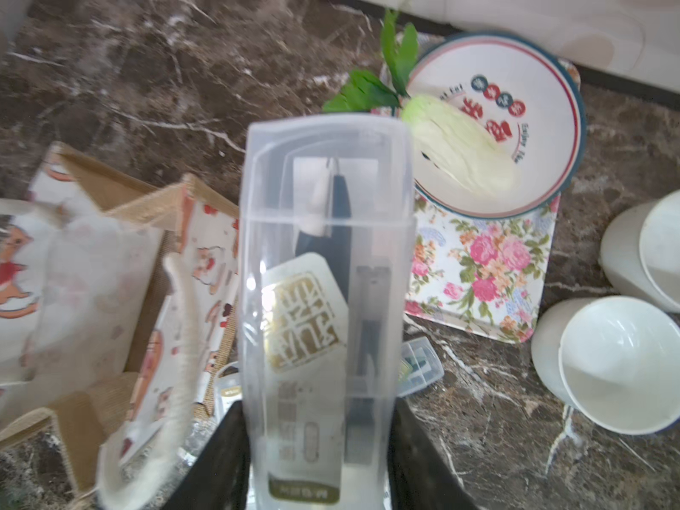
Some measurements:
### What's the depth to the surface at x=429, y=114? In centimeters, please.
29.3 centimeters

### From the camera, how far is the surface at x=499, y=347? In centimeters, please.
32.2 centimeters

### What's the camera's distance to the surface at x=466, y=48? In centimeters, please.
33.6 centimeters

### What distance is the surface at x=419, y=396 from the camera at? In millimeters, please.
318 millimeters

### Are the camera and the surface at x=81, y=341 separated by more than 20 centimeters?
yes

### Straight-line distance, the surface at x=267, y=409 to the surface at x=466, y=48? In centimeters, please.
40.0 centimeters

